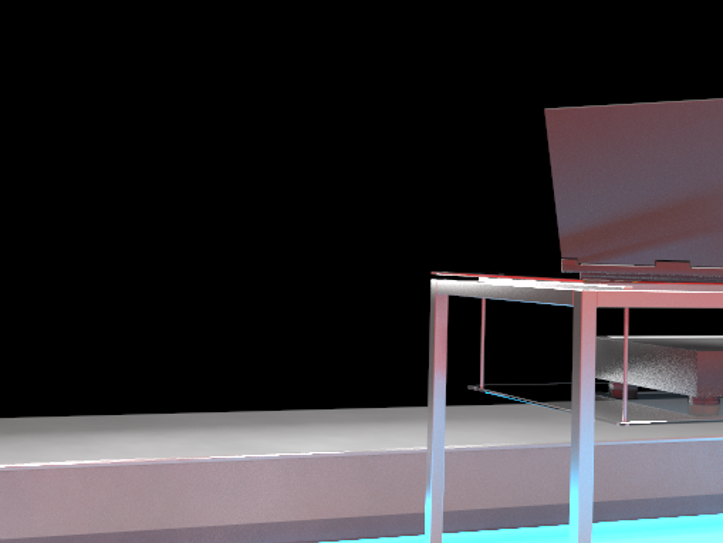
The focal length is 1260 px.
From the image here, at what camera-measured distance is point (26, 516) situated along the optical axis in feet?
9.04

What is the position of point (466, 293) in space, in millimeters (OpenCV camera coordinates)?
(184, 38, 2191)

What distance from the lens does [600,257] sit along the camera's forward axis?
2131 millimetres

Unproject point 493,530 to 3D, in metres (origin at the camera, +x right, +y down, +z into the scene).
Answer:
(0.35, 0.68, 3.35)

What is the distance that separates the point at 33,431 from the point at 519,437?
4.09ft

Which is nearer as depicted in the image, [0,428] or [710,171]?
[710,171]

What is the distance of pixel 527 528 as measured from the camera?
11.1 feet

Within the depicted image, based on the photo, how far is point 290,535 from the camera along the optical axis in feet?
10.4

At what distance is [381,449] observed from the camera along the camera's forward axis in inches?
120

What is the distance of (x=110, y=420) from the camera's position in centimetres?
351

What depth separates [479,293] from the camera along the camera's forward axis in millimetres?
2142

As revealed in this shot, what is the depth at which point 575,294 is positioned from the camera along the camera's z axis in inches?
72.4

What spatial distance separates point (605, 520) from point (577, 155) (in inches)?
65.8

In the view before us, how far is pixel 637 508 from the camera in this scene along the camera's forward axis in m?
3.52

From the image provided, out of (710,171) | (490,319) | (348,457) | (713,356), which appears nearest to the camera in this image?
(710,171)

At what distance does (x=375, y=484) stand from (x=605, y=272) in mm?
1105

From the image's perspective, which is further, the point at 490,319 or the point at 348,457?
the point at 490,319

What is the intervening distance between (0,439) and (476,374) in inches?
59.8

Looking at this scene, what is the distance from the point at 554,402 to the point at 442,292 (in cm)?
32

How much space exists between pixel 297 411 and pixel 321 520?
0.62 meters

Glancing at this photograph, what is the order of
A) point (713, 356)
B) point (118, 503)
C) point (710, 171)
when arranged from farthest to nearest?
1. point (118, 503)
2. point (713, 356)
3. point (710, 171)

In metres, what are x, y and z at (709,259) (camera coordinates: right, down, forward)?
(0.56, -0.02, 2.00)

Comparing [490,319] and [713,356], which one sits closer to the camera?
[713,356]
